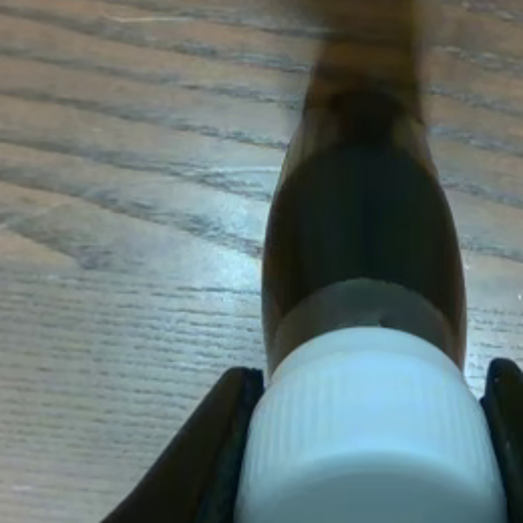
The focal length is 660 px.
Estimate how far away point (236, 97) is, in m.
0.165
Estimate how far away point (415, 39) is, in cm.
16.0
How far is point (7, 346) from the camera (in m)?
0.188
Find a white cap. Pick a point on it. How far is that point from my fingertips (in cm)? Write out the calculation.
Where the fingertips would meet: pixel (348, 401), depth ≈ 9.5 cm
White cap: pixel (371, 449), depth ≈ 6.7 cm
Forward = object depth − fingertip depth = 6.7 − 9.5 = -2.8 cm
Right of the fingertips ≈ 0.3 cm
Down from the fingertips ≈ -0.5 cm
Distance = √(forward² + right² + down²) = √((-2.8)² + 0.3² + (-0.5)²) = 2.9 cm
